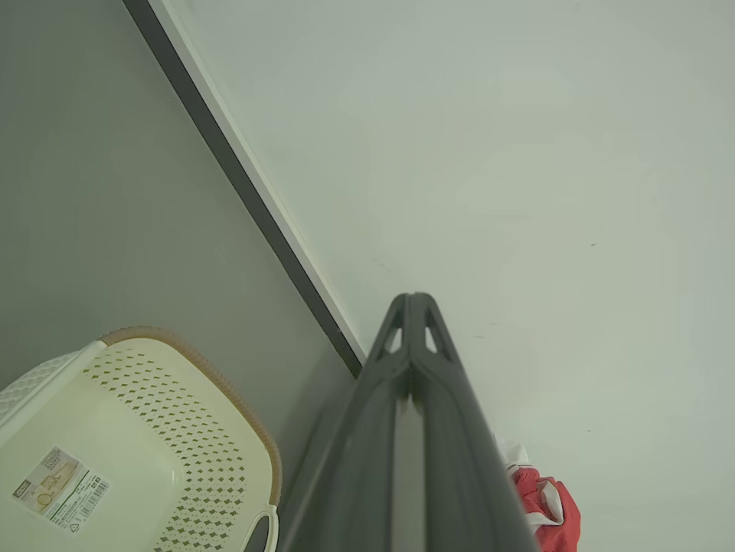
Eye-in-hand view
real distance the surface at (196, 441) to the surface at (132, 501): 4.2 inches.
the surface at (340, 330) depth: 32.2 inches.
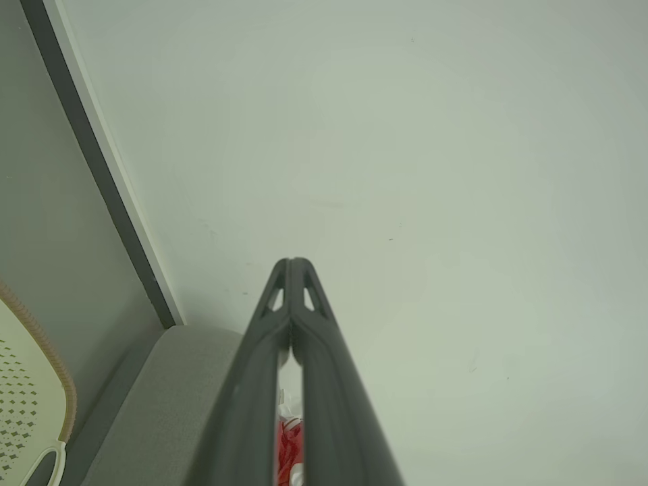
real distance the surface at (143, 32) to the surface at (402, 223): 20.1 inches.
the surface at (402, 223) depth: 22.9 inches.
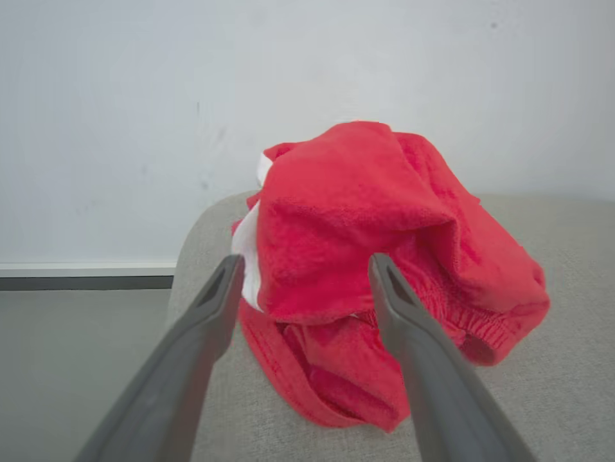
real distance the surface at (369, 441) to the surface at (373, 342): 2.3 inches.
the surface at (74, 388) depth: 18.7 inches.
